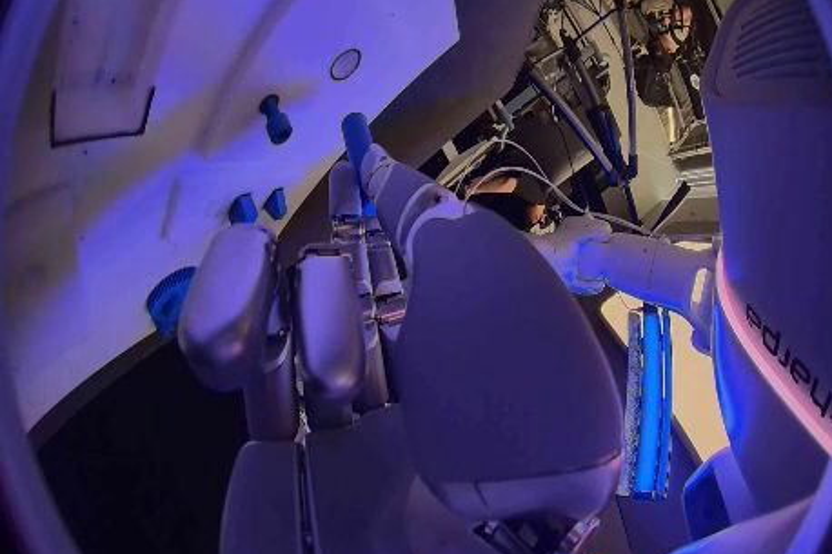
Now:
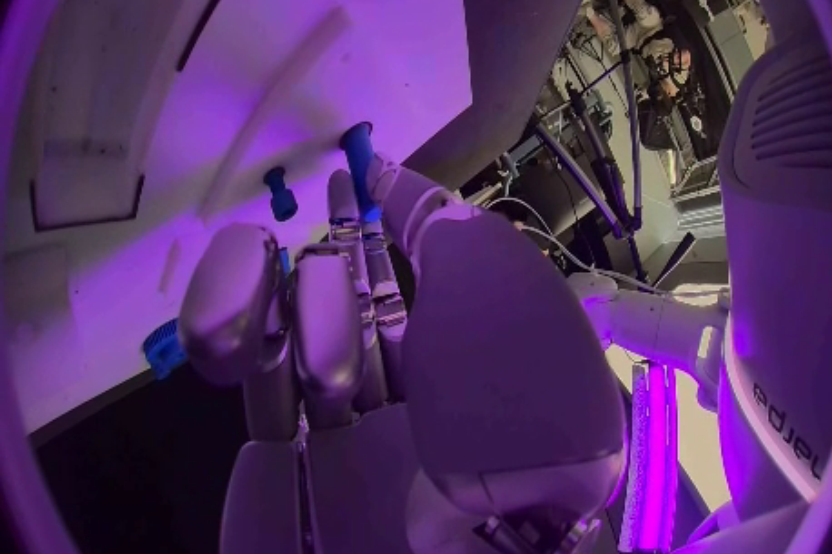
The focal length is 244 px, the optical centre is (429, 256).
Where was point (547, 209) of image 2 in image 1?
[544, 160]
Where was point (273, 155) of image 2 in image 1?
[269, 81]
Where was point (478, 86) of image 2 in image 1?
[464, 22]
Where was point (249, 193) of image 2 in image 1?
[247, 122]
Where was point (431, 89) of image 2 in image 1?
[417, 21]
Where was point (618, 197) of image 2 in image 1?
[613, 143]
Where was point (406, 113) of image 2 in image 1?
[394, 45]
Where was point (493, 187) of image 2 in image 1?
[488, 142]
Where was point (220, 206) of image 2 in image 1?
[220, 135]
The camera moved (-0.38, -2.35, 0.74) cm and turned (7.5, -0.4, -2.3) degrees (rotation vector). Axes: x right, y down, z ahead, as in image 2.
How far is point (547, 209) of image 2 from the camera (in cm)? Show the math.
Match in image 1: (544, 160)
Lens distortion: too large to triangulate
Depth: about 146.9 cm
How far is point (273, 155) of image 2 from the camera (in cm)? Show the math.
Match in image 1: (269, 81)
Lens distortion: too large to triangulate
Depth: about 10.3 cm
